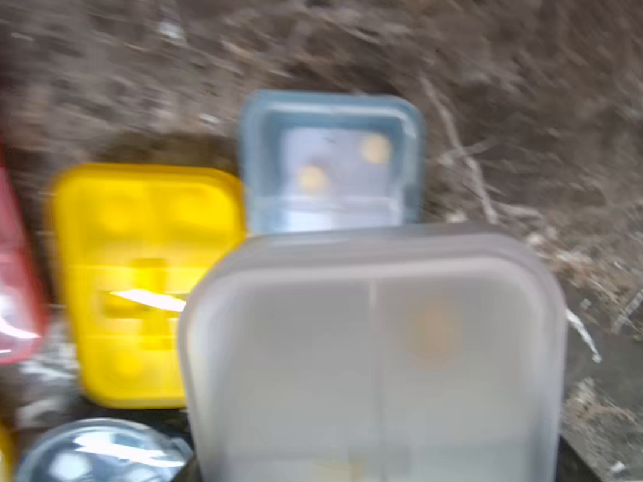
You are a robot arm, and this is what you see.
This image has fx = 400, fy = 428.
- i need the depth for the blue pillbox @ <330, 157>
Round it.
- about 6 in
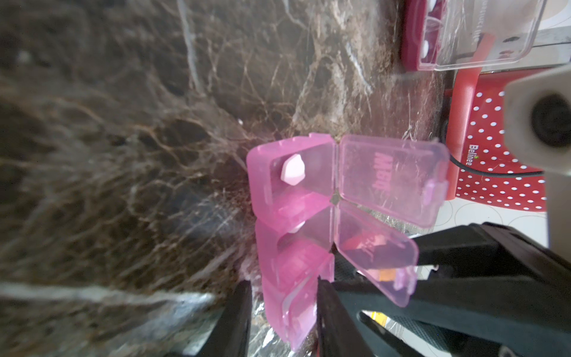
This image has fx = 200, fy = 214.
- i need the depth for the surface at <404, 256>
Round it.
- about 3 in
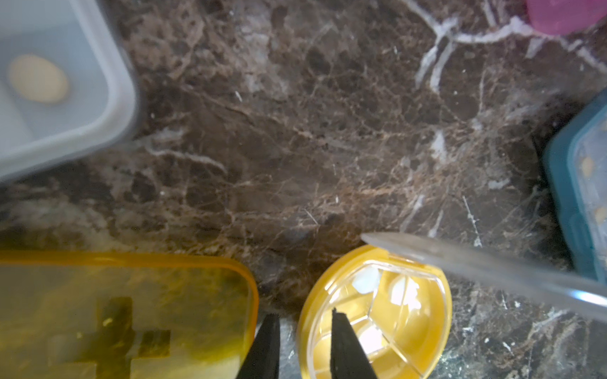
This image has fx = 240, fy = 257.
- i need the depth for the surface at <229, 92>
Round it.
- about 3 in
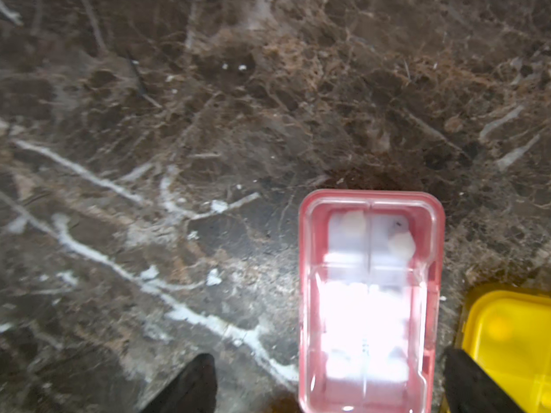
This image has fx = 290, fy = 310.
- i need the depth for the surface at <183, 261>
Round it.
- about 7 in
